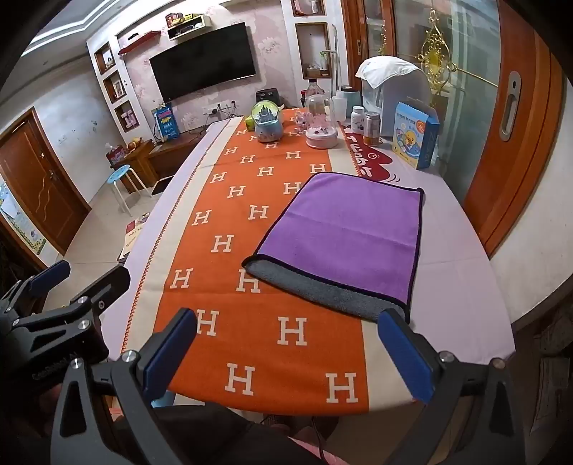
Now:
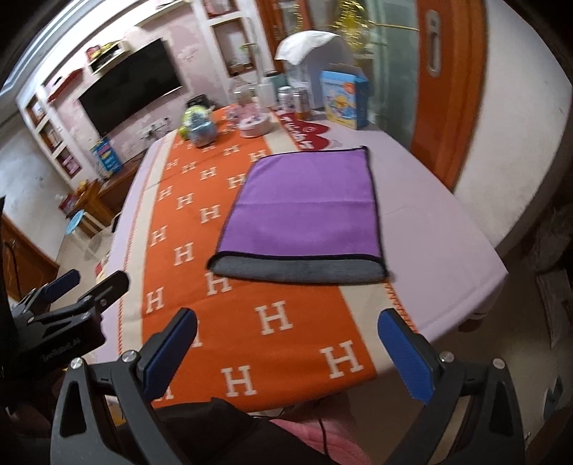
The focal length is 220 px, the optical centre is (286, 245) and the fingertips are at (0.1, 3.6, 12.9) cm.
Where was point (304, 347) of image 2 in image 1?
[311, 367]
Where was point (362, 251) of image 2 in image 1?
[392, 294]
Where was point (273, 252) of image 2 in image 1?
[309, 270]
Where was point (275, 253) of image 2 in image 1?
[312, 271]
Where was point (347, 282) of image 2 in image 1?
[370, 318]
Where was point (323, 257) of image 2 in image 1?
[356, 289]
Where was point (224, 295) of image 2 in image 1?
[252, 295]
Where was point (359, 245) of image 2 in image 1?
[391, 287]
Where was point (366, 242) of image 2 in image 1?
[399, 286]
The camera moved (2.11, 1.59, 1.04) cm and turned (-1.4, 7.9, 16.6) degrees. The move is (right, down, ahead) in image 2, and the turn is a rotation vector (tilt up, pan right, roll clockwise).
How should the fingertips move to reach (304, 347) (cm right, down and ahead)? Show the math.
In image 1: (311, 367)
Lens distortion: too large to triangulate
Depth: about 28.3 cm
Right of the camera: about 2.5 cm
Down from the camera: about 14.4 cm
Offset = (right, down, depth) - fingertips = (2.5, 14.4, 28.3) - (0.1, 3.6, 12.9) = (2.4, 10.8, 15.4) cm
If I closed now, would that point be between the fingertips? no
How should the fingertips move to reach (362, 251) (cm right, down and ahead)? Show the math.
In image 1: (392, 294)
Lens distortion: too large to triangulate
Depth: about 34.1 cm
Right of the camera: about 12.3 cm
Down from the camera: about 1.1 cm
Offset = (right, down, depth) - fingertips = (12.3, 1.1, 34.1) - (0.1, 3.6, 12.9) = (12.2, -2.5, 21.2) cm
If I closed now, would that point be between the fingertips? no
